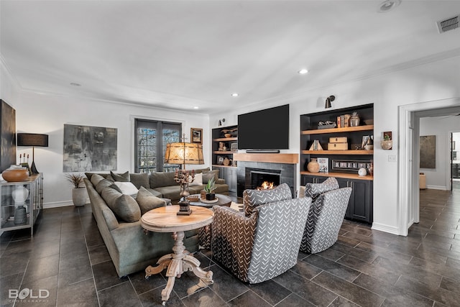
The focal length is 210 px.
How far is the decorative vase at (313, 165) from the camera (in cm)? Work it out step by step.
Endpoints: (313, 158), (313, 172)
Actual span ≈ 31.9 cm
Span in pixels = 172 - 158 = 14 px
Distance = focal length * actual span / span in pixels = 210 * 31.9 / 14 = 478.5 cm
